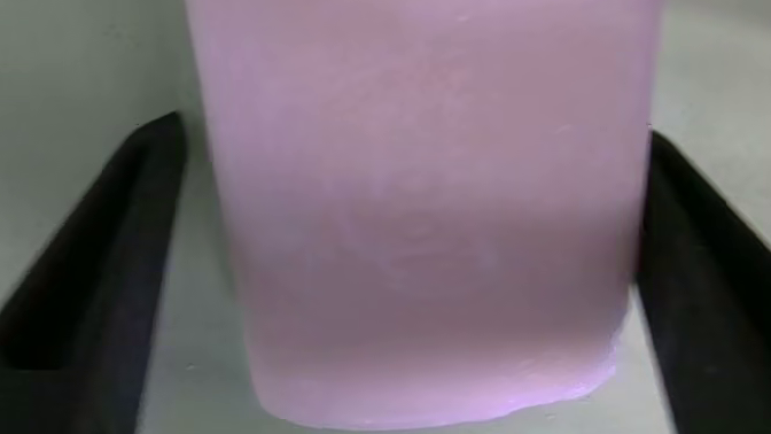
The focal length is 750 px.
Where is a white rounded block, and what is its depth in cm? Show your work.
Location: (426, 125)
Opposite edges: (211, 155), (649, 111)
Size in pixels = √((649 - 211)² + (155 - 111)²) = 440 px
Actual size ≈ 5.7 cm
Depth = focal length · actual size / size in pixels = 750 · 5.7 / 440 = 9.7 cm
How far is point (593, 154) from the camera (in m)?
0.097
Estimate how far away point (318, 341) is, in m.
0.109
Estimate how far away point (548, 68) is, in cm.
9.1
